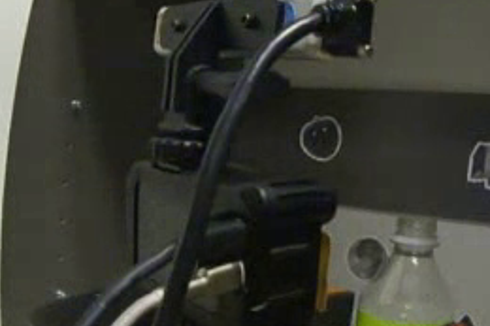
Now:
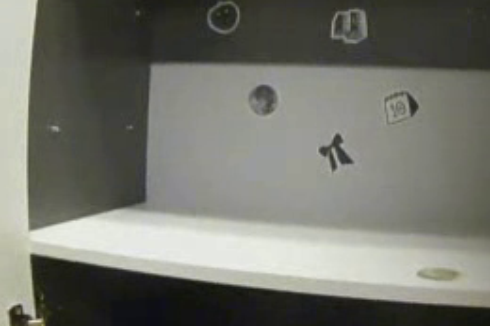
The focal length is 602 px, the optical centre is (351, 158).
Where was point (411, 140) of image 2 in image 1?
out of view
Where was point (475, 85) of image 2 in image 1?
out of view
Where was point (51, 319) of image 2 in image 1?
out of view
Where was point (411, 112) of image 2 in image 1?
out of view
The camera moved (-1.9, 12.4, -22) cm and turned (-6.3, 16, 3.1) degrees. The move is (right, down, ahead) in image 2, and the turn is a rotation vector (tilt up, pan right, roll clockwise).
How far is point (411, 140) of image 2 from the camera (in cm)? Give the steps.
Match in image 1: out of view, so can't triangulate
Depth: about 69.0 cm
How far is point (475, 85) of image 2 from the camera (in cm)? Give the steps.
Match in image 1: out of view, so can't triangulate
Depth: about 67.3 cm
